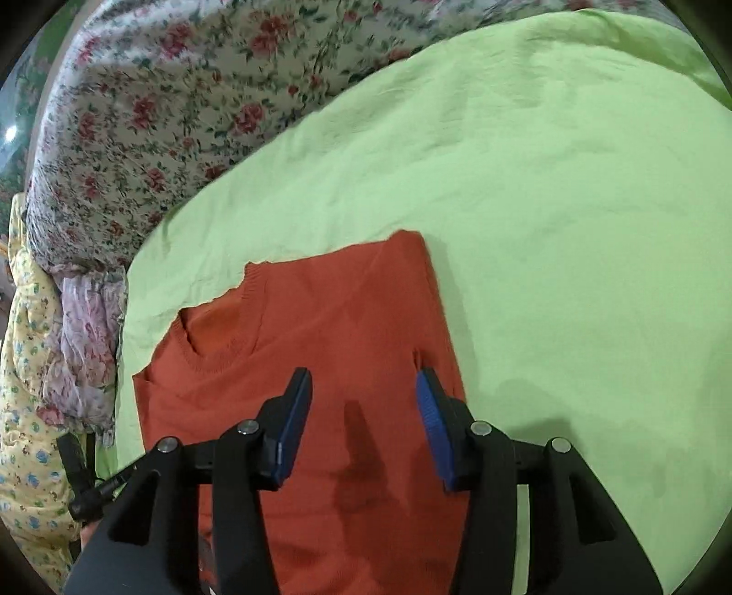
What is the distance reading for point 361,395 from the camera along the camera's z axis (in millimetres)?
172

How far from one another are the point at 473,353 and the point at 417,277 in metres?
0.057

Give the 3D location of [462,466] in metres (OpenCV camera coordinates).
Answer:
(0.029, 0.047, 0.065)

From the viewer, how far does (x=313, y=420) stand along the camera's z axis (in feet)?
0.610

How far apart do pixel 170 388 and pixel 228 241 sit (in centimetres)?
20.7

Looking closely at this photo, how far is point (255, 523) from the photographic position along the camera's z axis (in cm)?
4.4

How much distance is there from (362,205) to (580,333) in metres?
0.187

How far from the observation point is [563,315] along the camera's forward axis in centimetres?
12.7

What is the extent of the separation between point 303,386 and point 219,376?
7.77 inches

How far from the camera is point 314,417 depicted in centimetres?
18.6

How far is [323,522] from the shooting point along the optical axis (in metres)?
0.152

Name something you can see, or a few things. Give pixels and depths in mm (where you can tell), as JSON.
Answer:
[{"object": "sweater", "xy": [329, 329], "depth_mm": 201}, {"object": "yellow patterned cloth", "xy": [26, 411]}, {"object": "folded sleeve", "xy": [419, 359], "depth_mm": 156}]

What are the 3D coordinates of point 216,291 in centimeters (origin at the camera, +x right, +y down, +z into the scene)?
(-16.6, -0.9, 29.4)

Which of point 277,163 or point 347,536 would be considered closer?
point 347,536

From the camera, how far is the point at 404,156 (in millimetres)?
215

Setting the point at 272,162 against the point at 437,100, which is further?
the point at 272,162

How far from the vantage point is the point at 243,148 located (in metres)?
0.301

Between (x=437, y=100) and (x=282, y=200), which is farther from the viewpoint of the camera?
(x=282, y=200)
